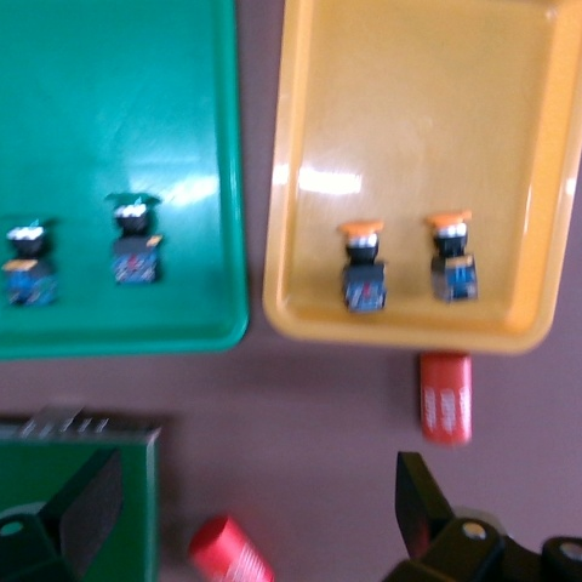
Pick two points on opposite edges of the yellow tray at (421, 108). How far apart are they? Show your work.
Real size ≈ 27.2 cm
Opposite edges: (275, 155), (575, 179)
Apparent size = √((575 - 275)² + (179 - 155)²) = 301 px
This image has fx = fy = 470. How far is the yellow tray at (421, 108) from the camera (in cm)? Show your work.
Depth = focal length × real size / apparent size = 470 × 27.2 / 301 = 42.5 cm
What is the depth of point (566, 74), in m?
0.41
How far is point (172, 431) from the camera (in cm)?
45.3
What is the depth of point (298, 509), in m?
0.47
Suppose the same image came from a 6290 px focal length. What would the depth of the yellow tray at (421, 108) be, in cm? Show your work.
Depth = focal length × real size / apparent size = 6290 × 27.2 / 301 = 568.4 cm
